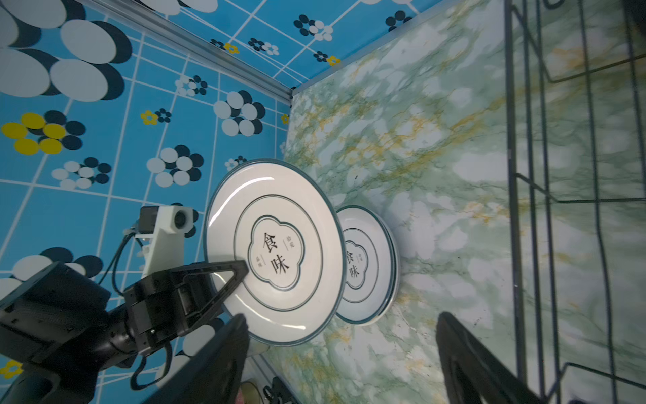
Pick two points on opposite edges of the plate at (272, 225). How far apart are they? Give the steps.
Actual size ≈ 17.6 cm
Edges: (241, 165), (312, 337)
Size in the image = √((312 − 241)² + (337 − 165)²) = 186 px
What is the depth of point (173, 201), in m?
0.56
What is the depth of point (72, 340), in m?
0.23
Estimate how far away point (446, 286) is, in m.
0.29
